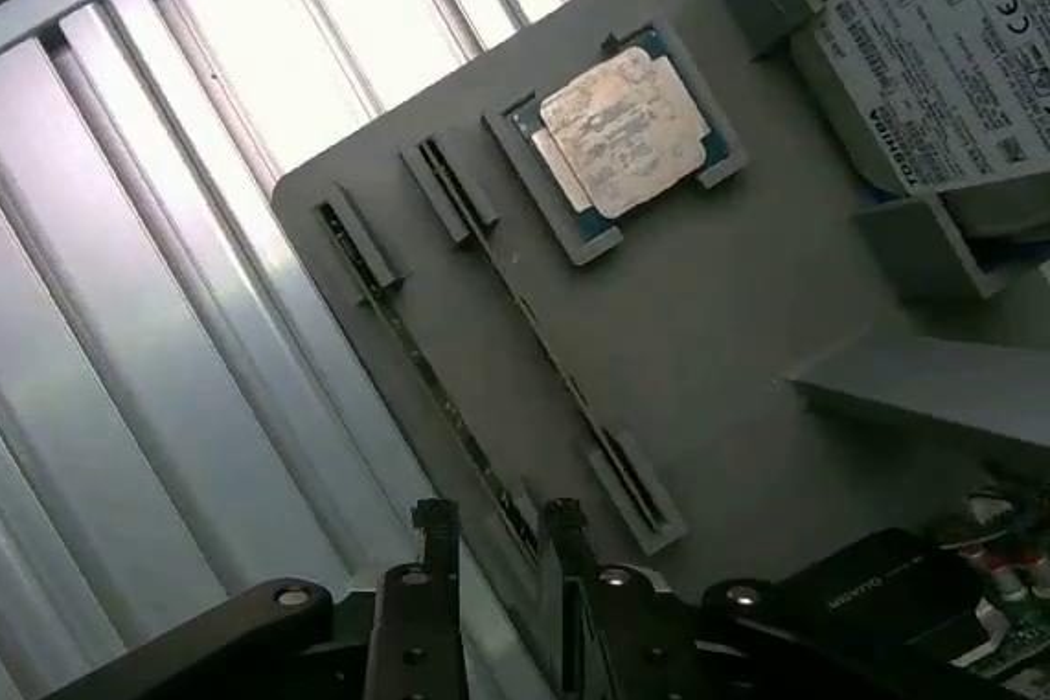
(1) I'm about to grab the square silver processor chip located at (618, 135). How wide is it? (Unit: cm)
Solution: The square silver processor chip located at (618, 135) is roughly 4.4 centimetres across.
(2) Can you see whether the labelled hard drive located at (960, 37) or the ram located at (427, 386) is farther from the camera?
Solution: Of the two, the labelled hard drive located at (960, 37) and the ram located at (427, 386), the farther is the ram.
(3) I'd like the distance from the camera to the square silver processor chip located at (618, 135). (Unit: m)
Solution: Seen from the camera, the square silver processor chip located at (618, 135) lies at a depth of 0.223 metres.
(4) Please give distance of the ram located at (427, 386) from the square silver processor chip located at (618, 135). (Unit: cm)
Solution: The real-world distance between the ram located at (427, 386) and the square silver processor chip located at (618, 135) is approximately 10.1 centimetres.
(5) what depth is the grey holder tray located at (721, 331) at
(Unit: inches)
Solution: The grey holder tray located at (721, 331) sits 9.4 inches from the camera.
